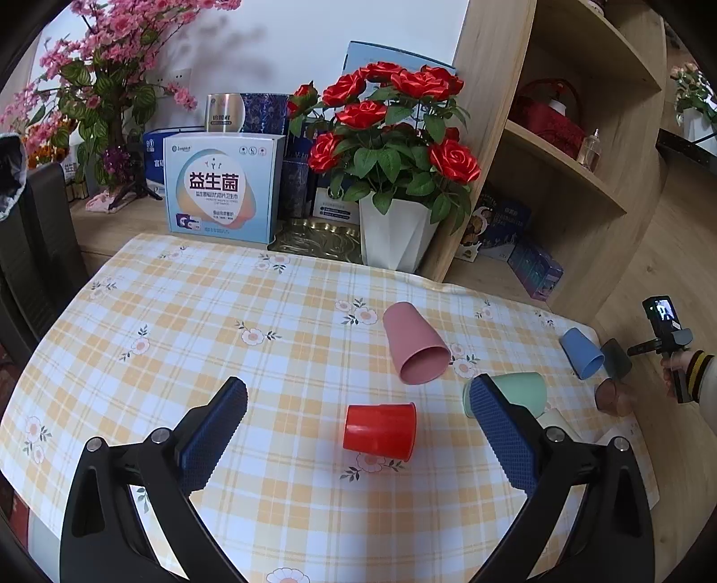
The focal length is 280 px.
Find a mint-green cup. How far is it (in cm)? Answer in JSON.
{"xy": [524, 389], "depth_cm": 29.5}
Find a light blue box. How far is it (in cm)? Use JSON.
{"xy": [220, 179], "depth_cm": 48.5}
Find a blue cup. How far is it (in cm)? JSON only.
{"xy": [586, 357], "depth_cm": 40.4}
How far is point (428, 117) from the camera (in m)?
0.296
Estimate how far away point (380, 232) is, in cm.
49.4
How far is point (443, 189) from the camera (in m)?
0.391
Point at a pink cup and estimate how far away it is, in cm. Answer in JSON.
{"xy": [404, 320], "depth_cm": 36.5}
